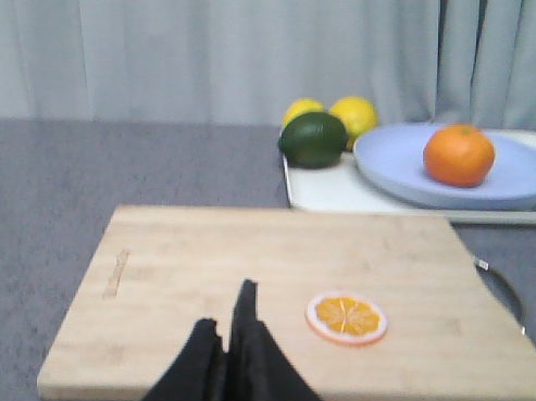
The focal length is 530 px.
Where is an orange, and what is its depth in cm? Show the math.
Position in the image: (458, 152)
Endpoints: (428, 140), (488, 170)
Apparent size = √((488 − 428)² + (170 − 140)²) = 67 px
Actual size ≈ 7.2 cm
Depth = focal length × actual size / apparent size = 530 × 7.2 / 67 = 57.0 cm
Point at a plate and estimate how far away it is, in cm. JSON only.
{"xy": [388, 152], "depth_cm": 69.4}
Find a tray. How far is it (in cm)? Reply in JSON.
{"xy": [335, 189], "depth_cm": 63.2}
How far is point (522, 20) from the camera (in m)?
0.764
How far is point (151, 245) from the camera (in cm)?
47.8
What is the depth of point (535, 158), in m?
0.641
